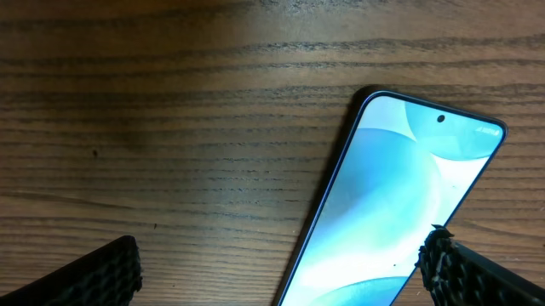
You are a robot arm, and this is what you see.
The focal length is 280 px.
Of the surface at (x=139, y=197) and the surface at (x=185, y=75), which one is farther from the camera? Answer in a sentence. Out of the surface at (x=185, y=75) and the surface at (x=139, y=197), the one further from the camera is the surface at (x=139, y=197).
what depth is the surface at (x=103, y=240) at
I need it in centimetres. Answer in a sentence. The estimated depth of the surface at (x=103, y=240) from the camera is 13.4 centimeters.
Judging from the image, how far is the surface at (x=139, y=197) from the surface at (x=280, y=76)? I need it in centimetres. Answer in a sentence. distance from the surface at (x=139, y=197) to the surface at (x=280, y=76) is roughly 8.4 centimeters
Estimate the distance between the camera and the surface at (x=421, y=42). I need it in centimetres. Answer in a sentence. In this image, the depth of the surface at (x=421, y=42) is roughly 11.1 centimeters.
